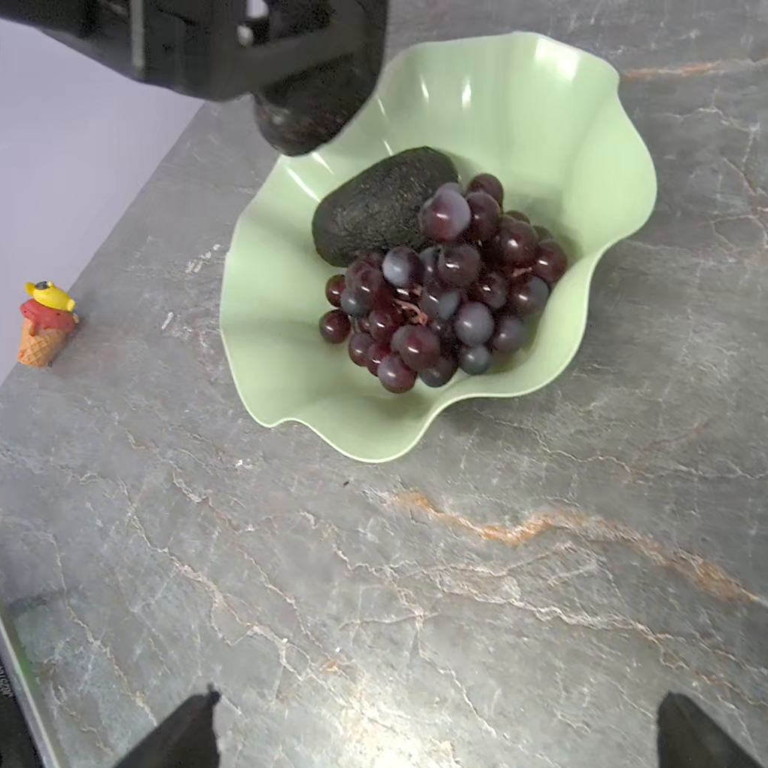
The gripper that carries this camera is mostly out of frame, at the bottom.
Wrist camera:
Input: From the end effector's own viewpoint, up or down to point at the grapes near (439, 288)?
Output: Up.
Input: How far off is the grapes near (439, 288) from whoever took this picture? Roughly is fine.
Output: Approximately 0.22 m.
